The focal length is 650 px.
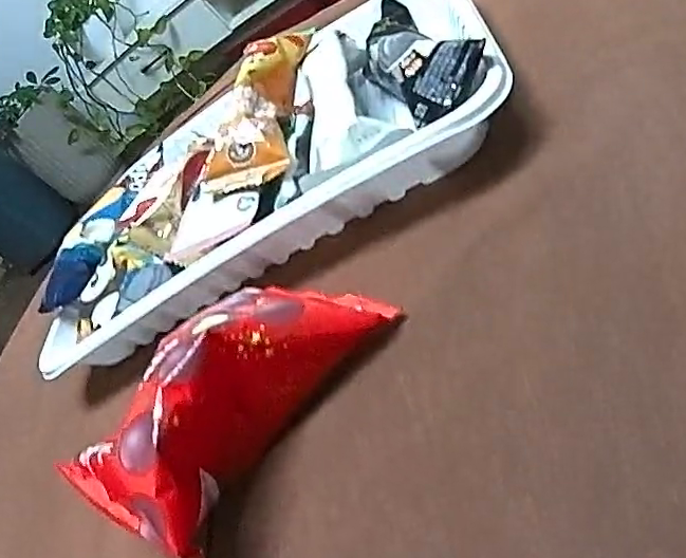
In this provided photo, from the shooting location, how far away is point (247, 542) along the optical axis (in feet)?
0.64

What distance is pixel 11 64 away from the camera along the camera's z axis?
229.7 cm

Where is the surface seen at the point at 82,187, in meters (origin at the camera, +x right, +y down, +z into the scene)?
(-1.033, -0.409, 2.452)

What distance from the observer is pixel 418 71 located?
25.9 centimetres

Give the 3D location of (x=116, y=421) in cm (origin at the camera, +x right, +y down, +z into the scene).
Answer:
(-11.4, 6.7, 30.5)

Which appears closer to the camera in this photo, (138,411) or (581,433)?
(581,433)

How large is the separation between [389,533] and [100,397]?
22.3 cm

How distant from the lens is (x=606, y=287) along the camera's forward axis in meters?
0.17

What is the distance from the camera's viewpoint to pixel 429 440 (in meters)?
0.18

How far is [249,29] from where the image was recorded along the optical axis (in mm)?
2154

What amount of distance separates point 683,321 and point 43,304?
0.33 m

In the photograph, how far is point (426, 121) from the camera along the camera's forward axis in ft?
0.85

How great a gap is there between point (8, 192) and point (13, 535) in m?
2.49

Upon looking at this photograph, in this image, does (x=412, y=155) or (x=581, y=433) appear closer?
(x=581, y=433)

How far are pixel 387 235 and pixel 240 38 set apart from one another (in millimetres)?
2128

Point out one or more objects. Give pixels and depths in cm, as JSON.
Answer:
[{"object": "tray", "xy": [331, 215], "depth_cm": 27.1}, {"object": "red bag", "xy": [225, 415], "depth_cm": 20.0}]

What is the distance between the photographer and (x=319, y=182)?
0.855ft

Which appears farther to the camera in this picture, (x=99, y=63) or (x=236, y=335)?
(x=99, y=63)
